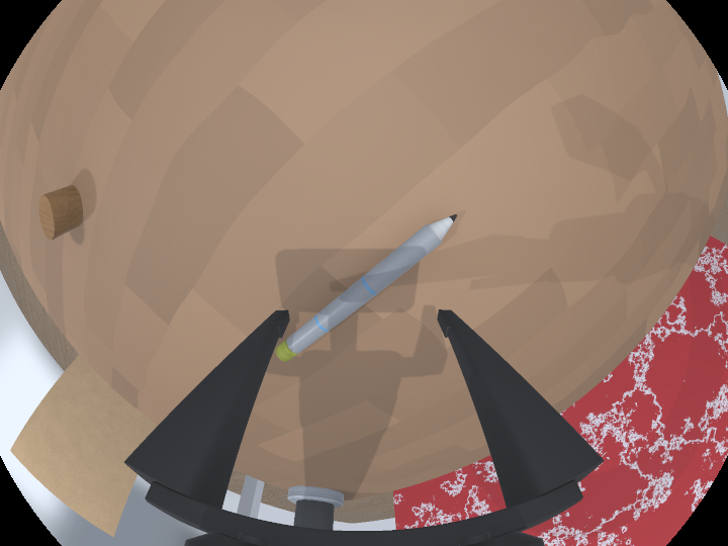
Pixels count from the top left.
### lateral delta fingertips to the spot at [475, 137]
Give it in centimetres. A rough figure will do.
Right by 5 centimetres

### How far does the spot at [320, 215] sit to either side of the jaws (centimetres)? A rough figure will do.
Left by 2 centimetres

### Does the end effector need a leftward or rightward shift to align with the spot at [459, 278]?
Right

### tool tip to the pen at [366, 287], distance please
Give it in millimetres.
13 millimetres

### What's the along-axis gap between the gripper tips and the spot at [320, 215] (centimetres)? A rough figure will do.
2 centimetres

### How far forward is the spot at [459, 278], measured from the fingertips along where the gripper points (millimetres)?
21 millimetres

